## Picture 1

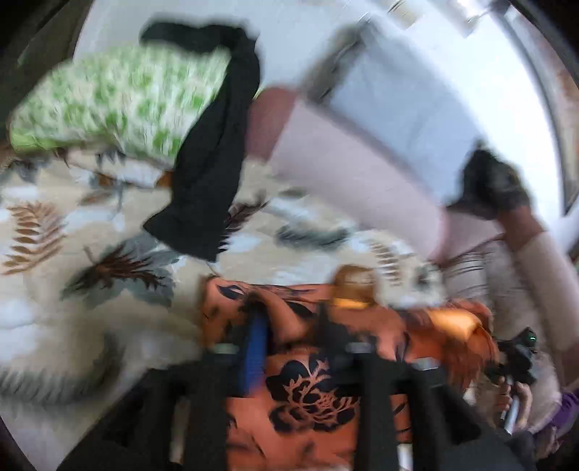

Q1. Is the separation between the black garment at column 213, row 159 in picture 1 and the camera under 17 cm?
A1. no

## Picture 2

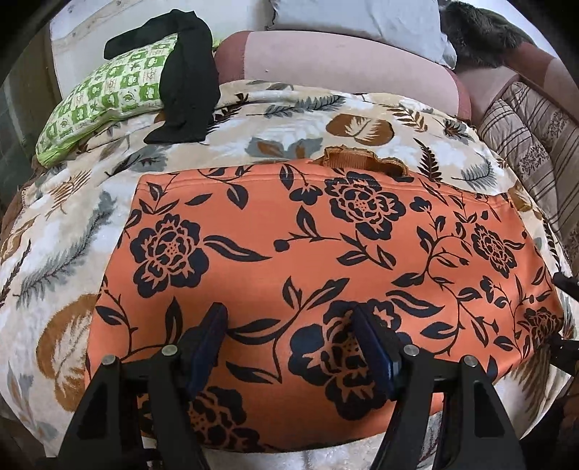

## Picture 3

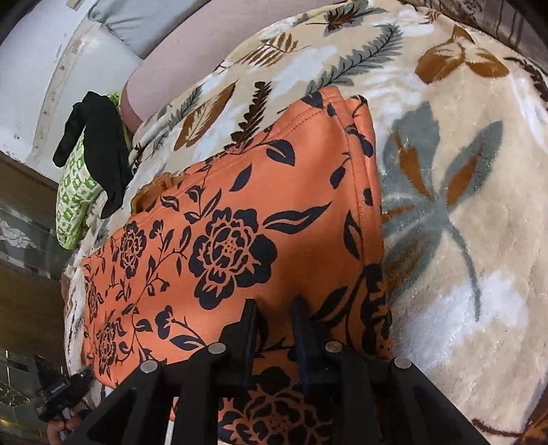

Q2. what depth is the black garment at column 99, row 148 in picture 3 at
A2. approx. 46.5 cm

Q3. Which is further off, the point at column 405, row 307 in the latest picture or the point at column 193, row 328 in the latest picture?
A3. the point at column 193, row 328 in the latest picture

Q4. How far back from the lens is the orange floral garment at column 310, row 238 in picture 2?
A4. approx. 16.6 cm

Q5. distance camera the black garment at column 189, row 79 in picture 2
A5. approx. 31.0 cm

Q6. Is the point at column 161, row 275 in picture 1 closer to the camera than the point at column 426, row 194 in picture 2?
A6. no

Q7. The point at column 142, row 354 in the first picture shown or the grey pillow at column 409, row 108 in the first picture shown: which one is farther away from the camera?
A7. the grey pillow at column 409, row 108 in the first picture shown

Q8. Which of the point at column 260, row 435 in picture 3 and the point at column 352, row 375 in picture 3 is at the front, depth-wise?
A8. the point at column 352, row 375 in picture 3

